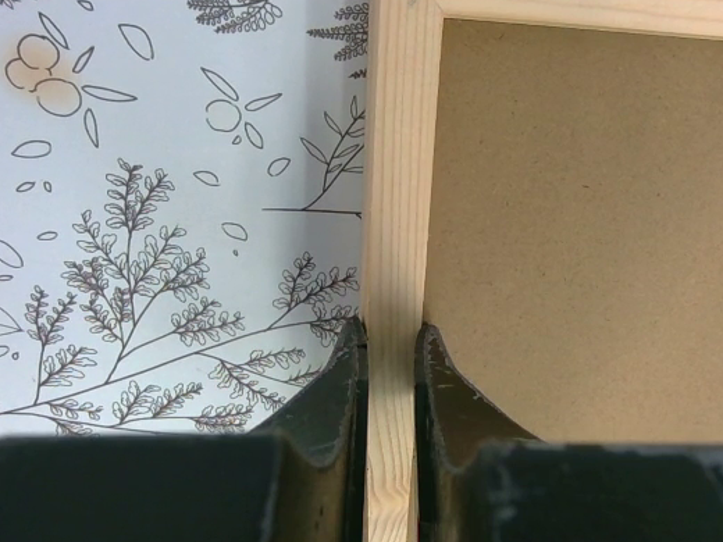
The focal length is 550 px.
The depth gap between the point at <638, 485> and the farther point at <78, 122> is 10 cm.
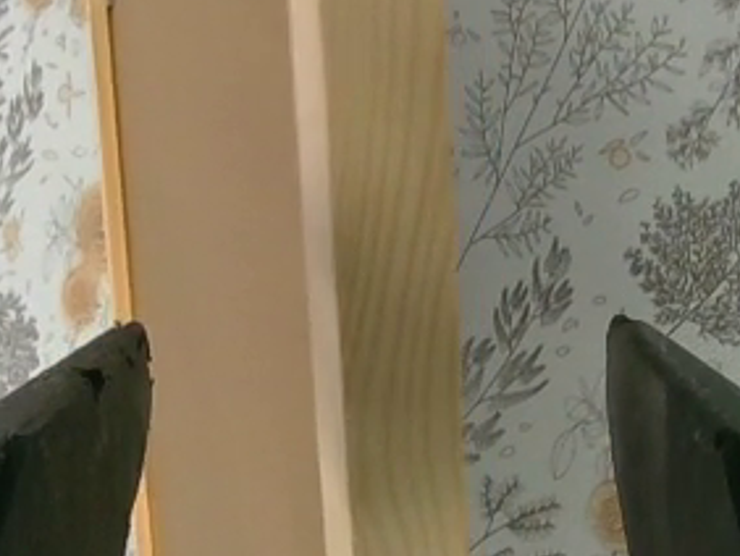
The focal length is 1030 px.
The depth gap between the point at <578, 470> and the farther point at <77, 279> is 16 cm.
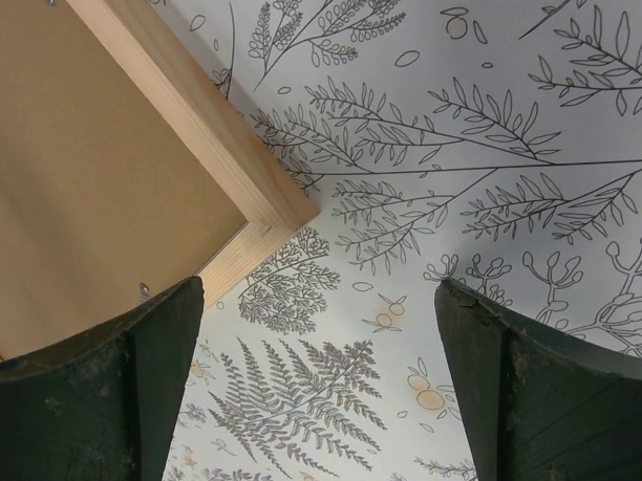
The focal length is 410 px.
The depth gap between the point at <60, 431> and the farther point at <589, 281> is 6 cm.
